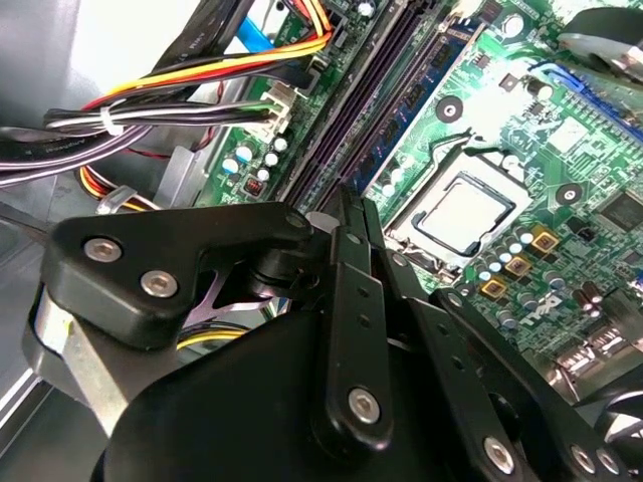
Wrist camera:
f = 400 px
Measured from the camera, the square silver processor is 0.19 meters away.
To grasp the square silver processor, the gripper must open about 0.06 meters.
